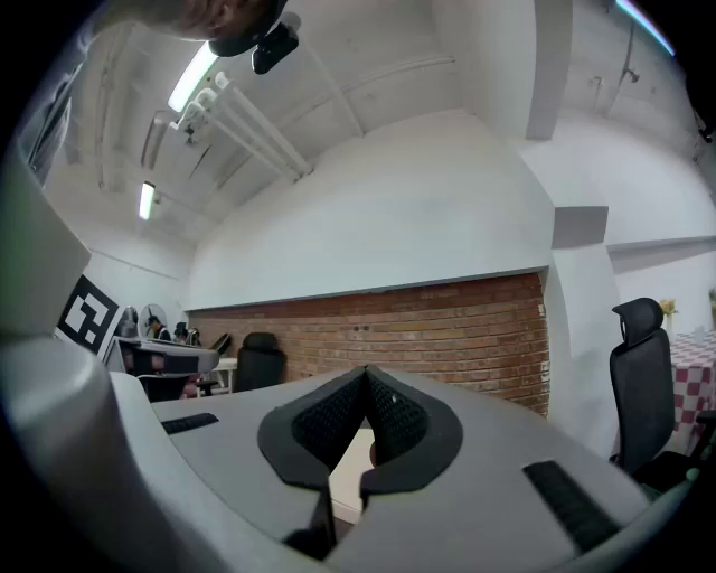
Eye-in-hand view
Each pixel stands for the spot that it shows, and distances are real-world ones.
<question>Can you estimate how far the spot at <422, 134> is from the spot at <309, 351>? No need to be exact.</question>
<answer>About 197 cm.</answer>
<question>Work out how far the spot at <239, 308> is from the spot at <391, 225>. No need to be exact.</question>
<answer>About 192 cm.</answer>
<question>Can you estimate how far the spot at <326, 282> is from the spot at <357, 328>? No need to be exact.</question>
<answer>About 36 cm.</answer>
<question>How much distance separates the camera from the spot at <357, 328>? No need to be exact.</question>
<answer>About 107 cm.</answer>
